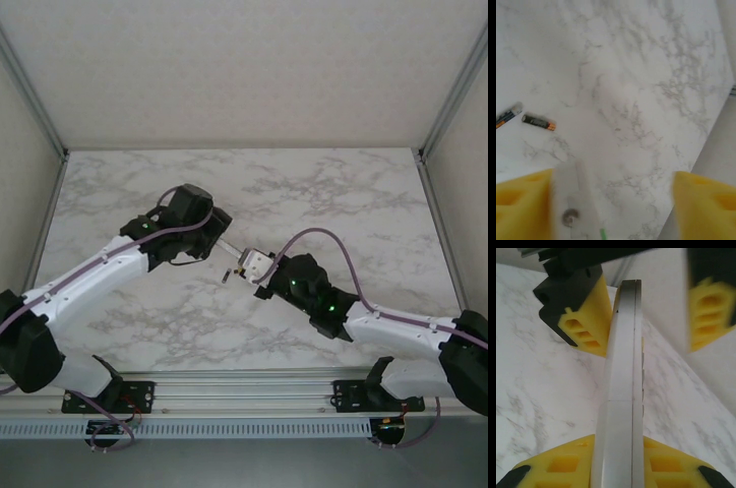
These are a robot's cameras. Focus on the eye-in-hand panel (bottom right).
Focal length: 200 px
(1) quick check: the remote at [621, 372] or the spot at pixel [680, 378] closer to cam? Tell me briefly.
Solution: Going with the remote at [621, 372].
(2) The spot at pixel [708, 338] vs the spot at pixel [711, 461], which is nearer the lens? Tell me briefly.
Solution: The spot at pixel [708, 338] is the nearer one.
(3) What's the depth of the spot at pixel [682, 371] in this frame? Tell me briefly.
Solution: Roughly 21.8 inches from the viewpoint.
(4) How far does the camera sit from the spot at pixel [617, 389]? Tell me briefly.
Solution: 2.9 inches or so.
